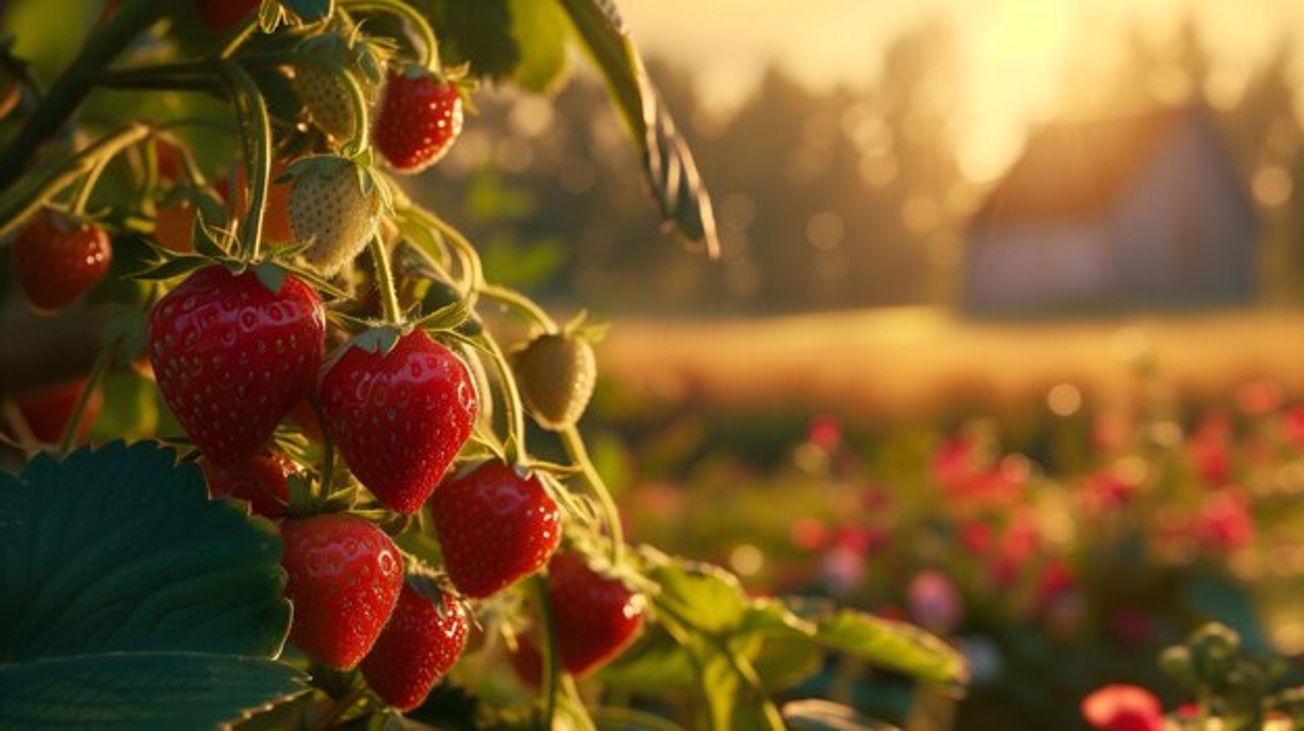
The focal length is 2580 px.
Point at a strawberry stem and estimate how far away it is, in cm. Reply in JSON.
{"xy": [253, 153], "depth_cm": 57.3}
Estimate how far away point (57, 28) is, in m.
0.632
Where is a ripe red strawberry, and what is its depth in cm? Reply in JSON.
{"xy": [234, 357], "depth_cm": 57.0}
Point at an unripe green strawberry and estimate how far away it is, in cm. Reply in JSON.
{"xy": [332, 211], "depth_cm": 56.9}
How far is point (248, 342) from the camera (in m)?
0.569
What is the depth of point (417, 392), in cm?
57.1
